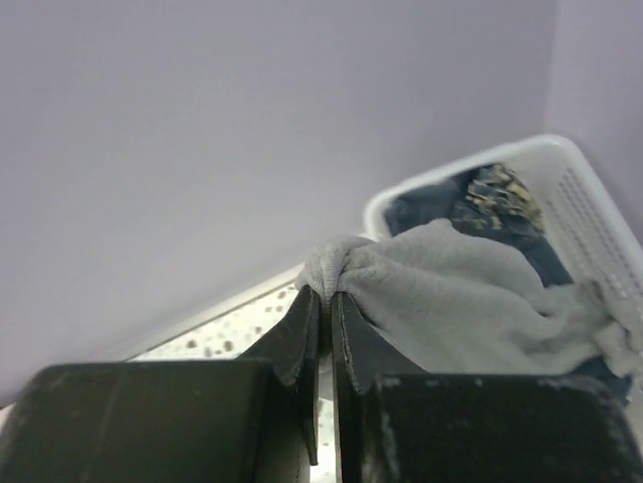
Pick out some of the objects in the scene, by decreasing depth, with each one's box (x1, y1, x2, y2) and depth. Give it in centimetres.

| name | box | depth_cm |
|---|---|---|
| camouflage patterned cloth | [450, 164, 545, 250] | 48.1 |
| white plastic laundry basket | [365, 135, 643, 314] | 44.5 |

